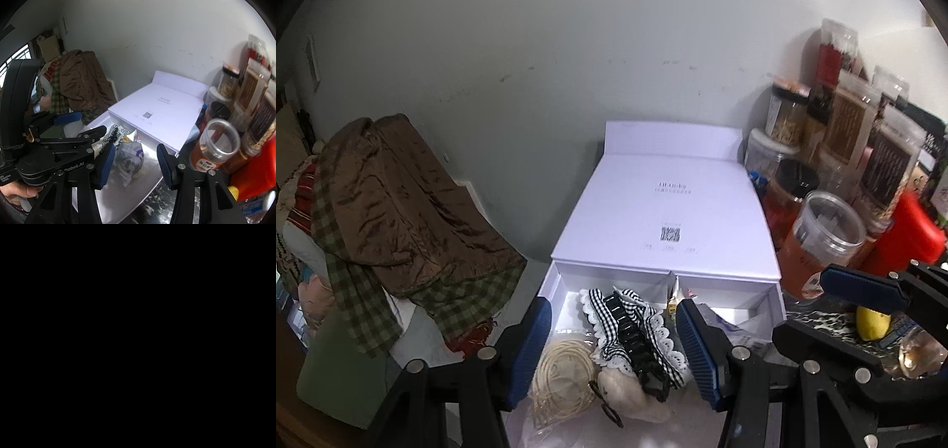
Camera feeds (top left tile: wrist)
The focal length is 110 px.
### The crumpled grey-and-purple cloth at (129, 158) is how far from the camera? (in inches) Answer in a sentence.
Looking through the camera, the crumpled grey-and-purple cloth at (129, 158) is about 6.5 in away.

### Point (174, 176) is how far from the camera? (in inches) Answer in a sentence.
Looking through the camera, point (174, 176) is about 2.7 in away.

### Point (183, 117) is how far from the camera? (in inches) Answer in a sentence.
Looking through the camera, point (183, 117) is about 9.9 in away.

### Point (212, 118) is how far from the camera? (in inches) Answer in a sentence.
Looking through the camera, point (212, 118) is about 7.8 in away.

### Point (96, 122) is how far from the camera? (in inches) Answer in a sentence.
Looking through the camera, point (96, 122) is about 11.3 in away.

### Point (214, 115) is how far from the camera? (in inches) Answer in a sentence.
Looking through the camera, point (214, 115) is about 7.6 in away.

